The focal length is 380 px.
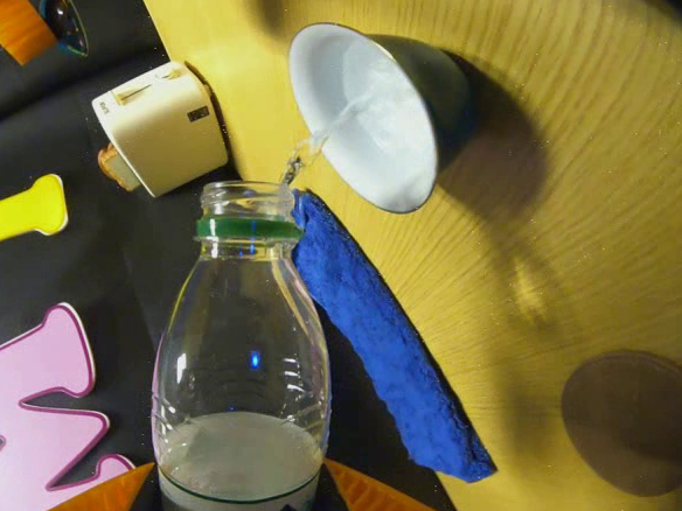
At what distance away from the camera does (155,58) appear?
79.4cm

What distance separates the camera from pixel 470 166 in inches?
6.18

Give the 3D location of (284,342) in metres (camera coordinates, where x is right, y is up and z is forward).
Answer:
(-0.015, -0.027, 0.101)

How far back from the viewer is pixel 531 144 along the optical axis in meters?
0.116

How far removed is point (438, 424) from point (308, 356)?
0.240m

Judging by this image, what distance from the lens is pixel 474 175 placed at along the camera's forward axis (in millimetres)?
158

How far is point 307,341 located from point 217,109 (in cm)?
52.8

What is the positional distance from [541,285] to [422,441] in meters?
0.254

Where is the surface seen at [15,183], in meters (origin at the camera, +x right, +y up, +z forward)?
(-0.611, 0.188, 0.525)

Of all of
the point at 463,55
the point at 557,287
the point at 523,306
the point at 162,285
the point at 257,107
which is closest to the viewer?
the point at 463,55

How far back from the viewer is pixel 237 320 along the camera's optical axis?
3.81 inches

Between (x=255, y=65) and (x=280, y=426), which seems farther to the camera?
(x=255, y=65)

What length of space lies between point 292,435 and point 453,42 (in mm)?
159

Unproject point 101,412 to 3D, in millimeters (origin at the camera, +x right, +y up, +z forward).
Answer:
(-282, -216, 353)

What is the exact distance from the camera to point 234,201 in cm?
10.3

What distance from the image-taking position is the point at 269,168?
1.557 ft

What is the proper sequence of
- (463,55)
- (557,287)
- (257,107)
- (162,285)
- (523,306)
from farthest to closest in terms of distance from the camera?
1. (162,285)
2. (257,107)
3. (523,306)
4. (557,287)
5. (463,55)

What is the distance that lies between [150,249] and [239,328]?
492 millimetres

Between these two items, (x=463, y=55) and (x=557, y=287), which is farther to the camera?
(x=557, y=287)

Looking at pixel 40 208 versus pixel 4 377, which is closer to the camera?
pixel 4 377

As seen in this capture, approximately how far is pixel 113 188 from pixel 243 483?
2.100ft

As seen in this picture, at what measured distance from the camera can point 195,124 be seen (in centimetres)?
51.0

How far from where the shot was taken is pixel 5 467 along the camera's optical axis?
0.851 ft
